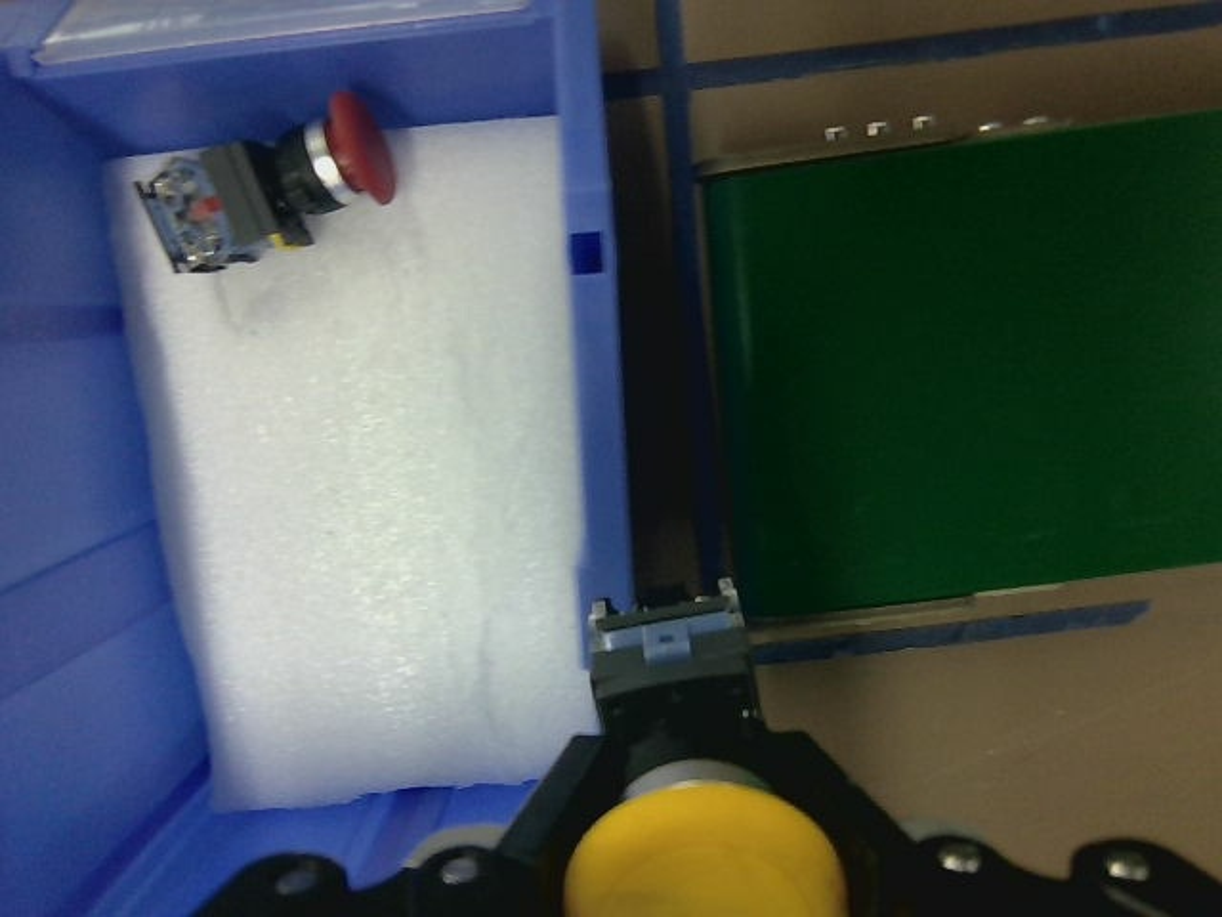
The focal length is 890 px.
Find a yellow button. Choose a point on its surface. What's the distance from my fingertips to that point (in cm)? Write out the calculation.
Where the fingertips would meet: at (684, 779), depth ≈ 16.0 cm
Yellow button: at (701, 849), depth ≈ 11.5 cm
Ahead = object depth − fingertip depth = 11.5 − 16.0 = -4.5 cm
Right of the fingertips ≈ -0.1 cm
Down from the fingertips ≈ -0.7 cm
Straight-line distance = √(ahead² + right² + down²) = √((-4.5)² + (-0.1)² + (-0.7)²) = 4.6 cm
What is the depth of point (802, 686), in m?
0.388
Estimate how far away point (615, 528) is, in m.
0.235
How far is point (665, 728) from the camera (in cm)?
14.9
